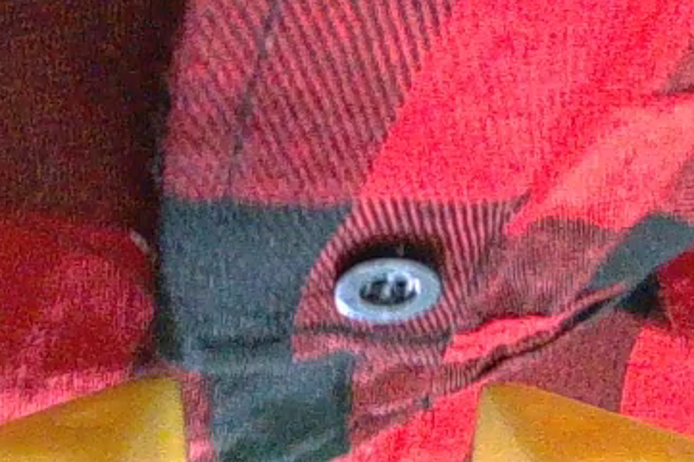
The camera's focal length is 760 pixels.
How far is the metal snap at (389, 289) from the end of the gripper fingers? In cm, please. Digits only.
2.2
